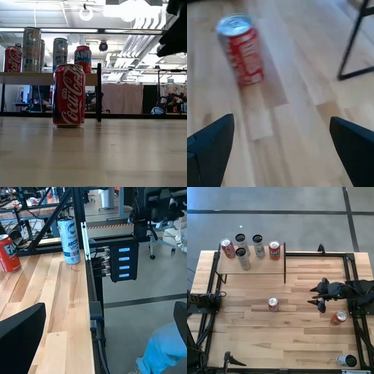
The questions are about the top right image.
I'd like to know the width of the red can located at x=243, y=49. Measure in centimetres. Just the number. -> 5.9
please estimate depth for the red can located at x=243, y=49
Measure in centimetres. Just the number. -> 26.2
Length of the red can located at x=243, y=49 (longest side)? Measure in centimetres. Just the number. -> 12.9
